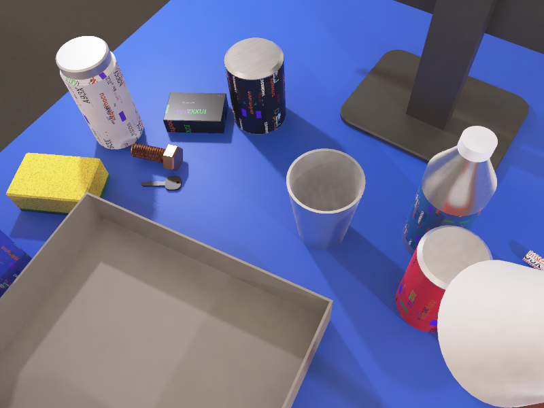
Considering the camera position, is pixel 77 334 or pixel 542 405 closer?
pixel 542 405

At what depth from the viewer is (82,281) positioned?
55.8 centimetres

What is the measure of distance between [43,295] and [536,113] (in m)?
0.678

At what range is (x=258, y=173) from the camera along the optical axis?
631 mm

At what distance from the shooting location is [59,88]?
1.983m

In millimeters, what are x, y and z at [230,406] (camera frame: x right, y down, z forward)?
(-42, 202, 478)

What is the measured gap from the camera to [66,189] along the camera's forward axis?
1.917 feet

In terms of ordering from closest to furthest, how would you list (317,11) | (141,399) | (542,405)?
(542,405) → (141,399) → (317,11)

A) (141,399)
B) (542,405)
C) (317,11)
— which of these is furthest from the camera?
(317,11)

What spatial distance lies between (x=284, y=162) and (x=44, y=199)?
30.3 cm

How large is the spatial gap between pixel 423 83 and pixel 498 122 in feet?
0.420

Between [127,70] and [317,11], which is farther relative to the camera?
[317,11]

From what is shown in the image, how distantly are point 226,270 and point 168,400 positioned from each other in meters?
0.147

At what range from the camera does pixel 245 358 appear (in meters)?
0.502

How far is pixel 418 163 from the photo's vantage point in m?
0.627

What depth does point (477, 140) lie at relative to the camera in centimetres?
41.1

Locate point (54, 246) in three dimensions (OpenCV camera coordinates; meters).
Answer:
(-0.244, 0.048, 0.537)

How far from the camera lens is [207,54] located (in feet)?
2.489

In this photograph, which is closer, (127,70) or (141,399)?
(141,399)

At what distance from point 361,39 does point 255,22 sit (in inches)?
6.96

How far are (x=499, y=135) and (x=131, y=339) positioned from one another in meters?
0.523

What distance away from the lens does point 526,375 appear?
9.74 inches

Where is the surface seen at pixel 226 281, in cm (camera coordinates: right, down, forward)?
(-5.3, 8.9, 54.9)
